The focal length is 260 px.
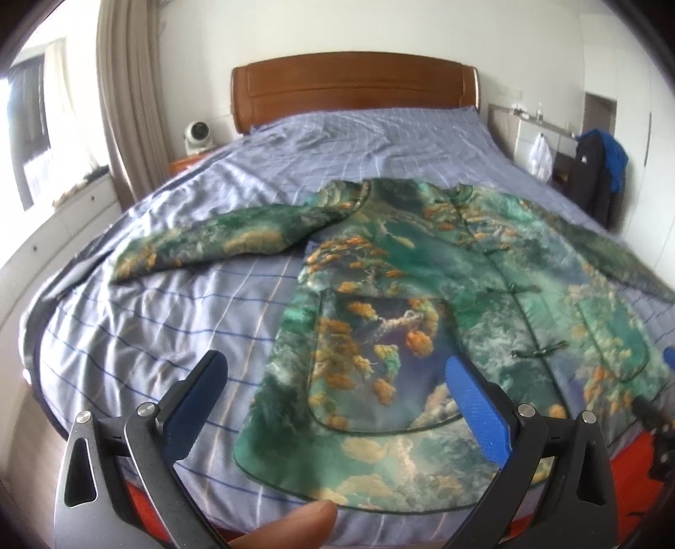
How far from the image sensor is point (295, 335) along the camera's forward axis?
233 millimetres

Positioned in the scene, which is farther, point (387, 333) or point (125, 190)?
point (125, 190)

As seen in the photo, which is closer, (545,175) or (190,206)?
(190,206)

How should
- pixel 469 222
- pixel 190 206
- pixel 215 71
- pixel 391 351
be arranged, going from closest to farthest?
pixel 391 351
pixel 469 222
pixel 190 206
pixel 215 71

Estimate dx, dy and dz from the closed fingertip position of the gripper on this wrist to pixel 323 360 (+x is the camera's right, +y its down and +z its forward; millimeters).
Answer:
(-9, 34, 82)

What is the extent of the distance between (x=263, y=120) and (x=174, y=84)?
99.6cm

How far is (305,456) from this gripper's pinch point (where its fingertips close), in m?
0.097

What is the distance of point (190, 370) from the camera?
0.755 feet

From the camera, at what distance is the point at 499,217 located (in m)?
0.441

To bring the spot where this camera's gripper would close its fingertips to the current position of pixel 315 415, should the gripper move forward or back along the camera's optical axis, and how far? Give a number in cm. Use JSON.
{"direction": "forward", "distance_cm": 4.7}

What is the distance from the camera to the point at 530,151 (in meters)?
1.236

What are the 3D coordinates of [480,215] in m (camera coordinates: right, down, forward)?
(0.290, -0.127, 0.448)

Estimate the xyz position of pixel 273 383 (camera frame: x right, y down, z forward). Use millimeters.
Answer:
(-50, 85, 195)

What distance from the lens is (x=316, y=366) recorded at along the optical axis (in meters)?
0.209

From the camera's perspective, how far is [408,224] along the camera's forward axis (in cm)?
39.6

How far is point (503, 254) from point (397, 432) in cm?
31.4

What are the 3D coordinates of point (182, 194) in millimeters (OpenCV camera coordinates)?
(-425, -236, 604)

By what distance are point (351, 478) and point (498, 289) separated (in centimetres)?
26.7

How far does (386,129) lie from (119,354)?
1.483 m

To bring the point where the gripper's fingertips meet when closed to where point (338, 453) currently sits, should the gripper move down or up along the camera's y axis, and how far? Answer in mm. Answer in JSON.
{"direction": "down", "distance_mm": 89}

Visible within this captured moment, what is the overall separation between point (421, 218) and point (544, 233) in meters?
0.268

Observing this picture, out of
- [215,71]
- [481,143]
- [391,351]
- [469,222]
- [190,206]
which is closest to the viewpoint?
[391,351]

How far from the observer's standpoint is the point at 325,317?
9.69 inches

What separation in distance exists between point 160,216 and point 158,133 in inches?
69.13

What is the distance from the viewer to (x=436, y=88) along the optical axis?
133.9 centimetres

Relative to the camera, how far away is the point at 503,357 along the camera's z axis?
204mm

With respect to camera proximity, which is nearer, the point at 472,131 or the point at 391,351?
the point at 391,351
